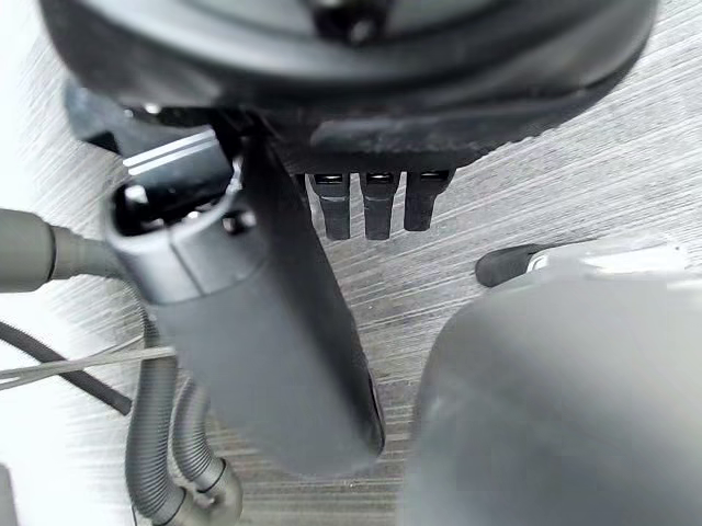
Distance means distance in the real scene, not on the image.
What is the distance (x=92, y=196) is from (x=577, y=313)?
1300mm

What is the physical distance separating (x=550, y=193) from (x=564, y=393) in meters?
0.483

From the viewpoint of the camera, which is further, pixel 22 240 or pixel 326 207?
pixel 22 240

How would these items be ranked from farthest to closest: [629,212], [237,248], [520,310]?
1. [629,212]
2. [520,310]
3. [237,248]

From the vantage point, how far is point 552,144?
0.522 metres

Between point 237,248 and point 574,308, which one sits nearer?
point 237,248

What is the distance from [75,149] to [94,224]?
274mm

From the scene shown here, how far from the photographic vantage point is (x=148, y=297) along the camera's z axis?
0.049m

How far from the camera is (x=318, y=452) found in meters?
0.075

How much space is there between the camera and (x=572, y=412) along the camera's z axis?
127 mm

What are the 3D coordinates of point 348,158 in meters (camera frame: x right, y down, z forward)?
(-0.002, -0.029, 0.086)

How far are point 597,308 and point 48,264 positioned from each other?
0.473 m

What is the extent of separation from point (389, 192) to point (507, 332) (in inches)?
3.59

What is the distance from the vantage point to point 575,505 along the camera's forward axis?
10.6cm

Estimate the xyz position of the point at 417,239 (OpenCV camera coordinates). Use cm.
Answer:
(11.3, -5.5, 62.2)

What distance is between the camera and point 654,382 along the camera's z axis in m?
0.126

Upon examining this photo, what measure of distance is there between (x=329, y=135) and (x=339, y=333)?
4.0cm

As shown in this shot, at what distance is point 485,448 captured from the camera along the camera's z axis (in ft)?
0.433

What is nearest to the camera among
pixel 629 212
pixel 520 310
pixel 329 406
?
pixel 329 406

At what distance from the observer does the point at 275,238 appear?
0.053 metres

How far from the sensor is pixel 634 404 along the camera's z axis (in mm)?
122

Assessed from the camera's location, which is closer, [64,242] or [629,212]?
[64,242]

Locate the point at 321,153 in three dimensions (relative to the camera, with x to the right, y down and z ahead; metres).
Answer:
(-0.009, -0.027, 0.079)
